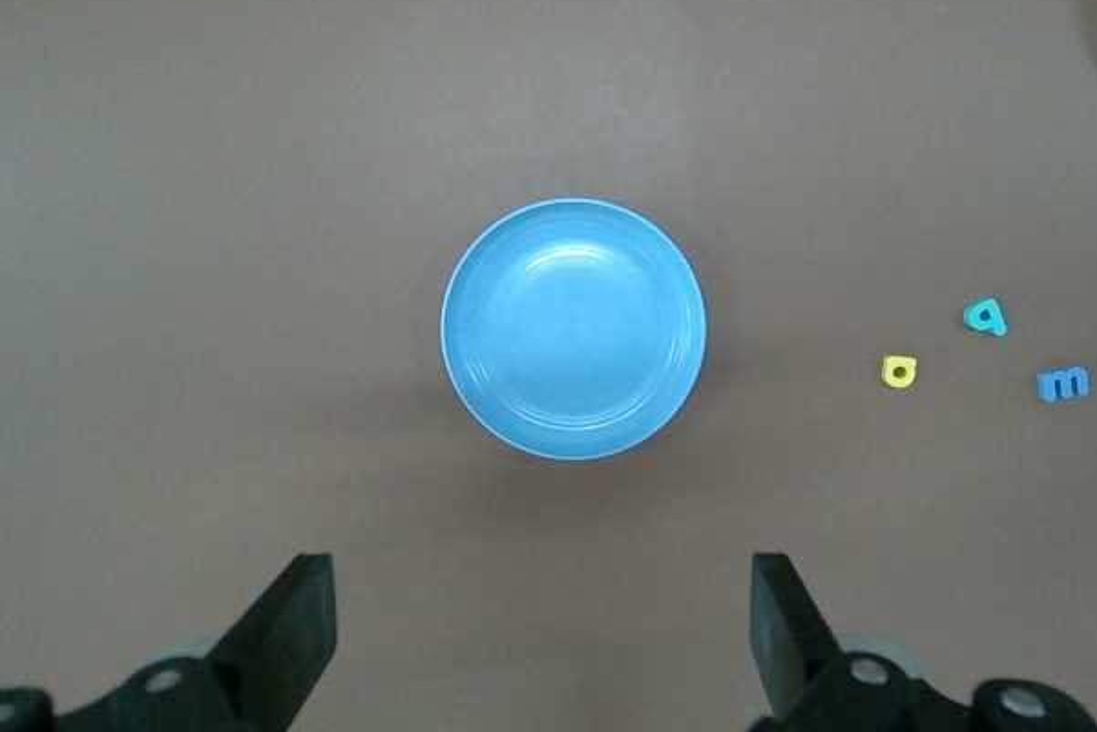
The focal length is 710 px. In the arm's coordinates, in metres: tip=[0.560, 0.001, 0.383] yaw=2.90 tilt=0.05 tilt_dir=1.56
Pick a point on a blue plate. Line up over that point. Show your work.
Blue plate: at (574, 313)
Where the gripper would land: (571, 316)
Gap right in the picture ≈ 0.001 m
Gap up in the picture ≈ 0.002 m
Picture right, in the arm's axes = (cos(yaw), sin(yaw)) = (cos(2.90), sin(2.90)) = (-0.971, 0.239)
Picture up, in the arm's axes = (-sin(yaw), cos(yaw)) = (-0.239, -0.971)
Move = gap right × picture right + gap up × picture up = 0.001 × (-0.971, 0.239) + 0.002 × (-0.239, -0.971) = (-0.001, -0.002) m
Target = tip + move = (0.560, 0.001) + (-0.001, -0.002) = (0.559, -0.001) m
Length of the move = √((-0.001)² + (-0.002)²) = 0.002 m
Lined up before moving (within 0.02 m)? 0.002 < 0.02, so yes
